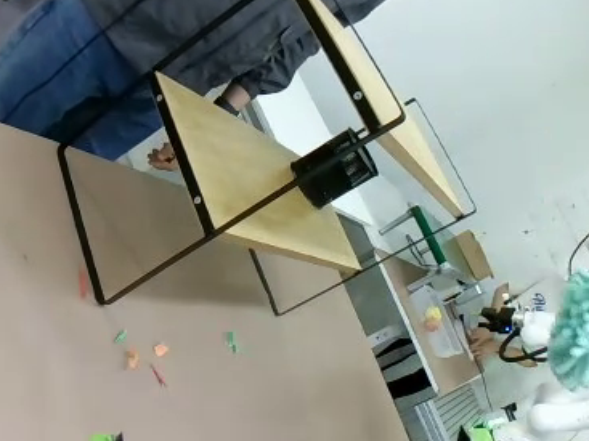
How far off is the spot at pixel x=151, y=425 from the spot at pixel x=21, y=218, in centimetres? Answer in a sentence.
Taking depth into account, the spot at pixel x=21, y=218 and the spot at pixel x=151, y=425 are 26.5 cm apart.

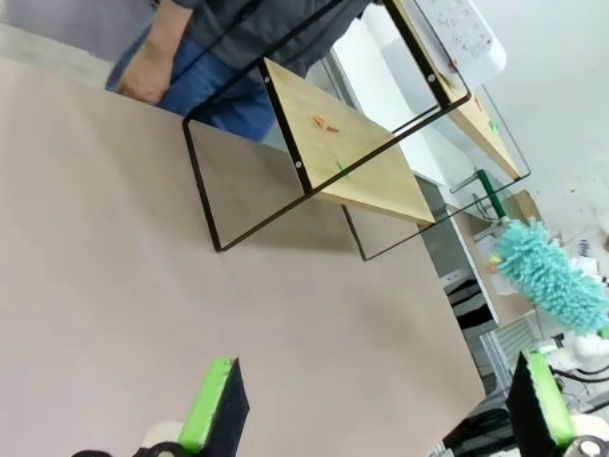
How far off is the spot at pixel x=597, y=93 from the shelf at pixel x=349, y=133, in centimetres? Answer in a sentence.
Taking depth into account, the shelf at pixel x=349, y=133 and the spot at pixel x=597, y=93 are 263.1 cm apart.

